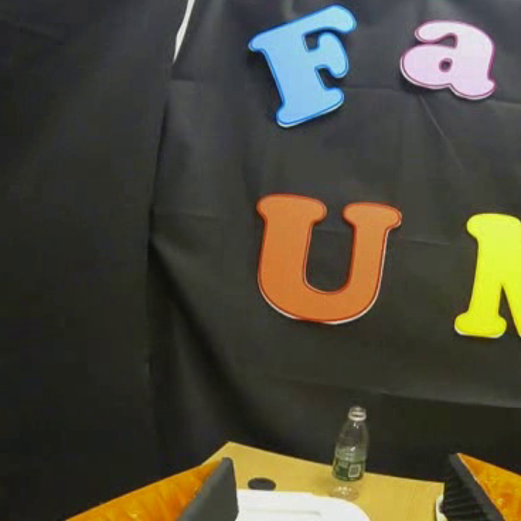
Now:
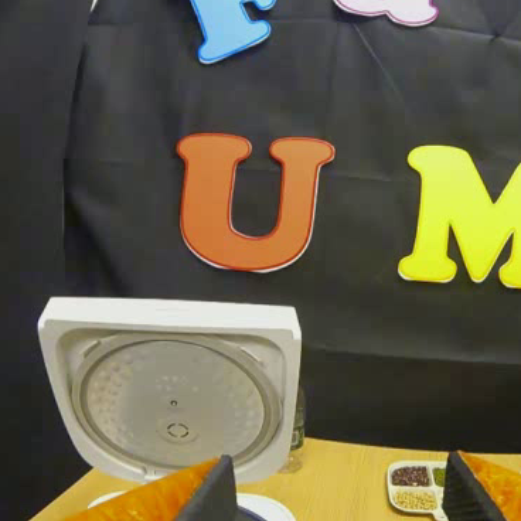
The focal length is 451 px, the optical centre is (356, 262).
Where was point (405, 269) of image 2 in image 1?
[461, 325]
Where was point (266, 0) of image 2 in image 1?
[339, 68]
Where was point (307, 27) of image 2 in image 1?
[377, 97]
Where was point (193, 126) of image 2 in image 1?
[271, 186]
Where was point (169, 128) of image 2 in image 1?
[249, 186]
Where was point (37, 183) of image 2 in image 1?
[123, 229]
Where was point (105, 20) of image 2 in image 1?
[186, 75]
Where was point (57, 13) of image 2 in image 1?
[141, 65]
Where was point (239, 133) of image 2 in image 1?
[315, 196]
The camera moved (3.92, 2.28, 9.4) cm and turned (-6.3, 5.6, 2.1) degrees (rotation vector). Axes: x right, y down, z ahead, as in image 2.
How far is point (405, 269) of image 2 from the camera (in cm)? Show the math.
Match in image 1: (461, 325)
Lens distortion: too large to triangulate
Estimated depth ~ 82.8 cm
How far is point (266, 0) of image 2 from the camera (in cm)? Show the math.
Match in image 1: (339, 68)
Lens distortion: too large to triangulate
Estimated depth ~ 78.2 cm
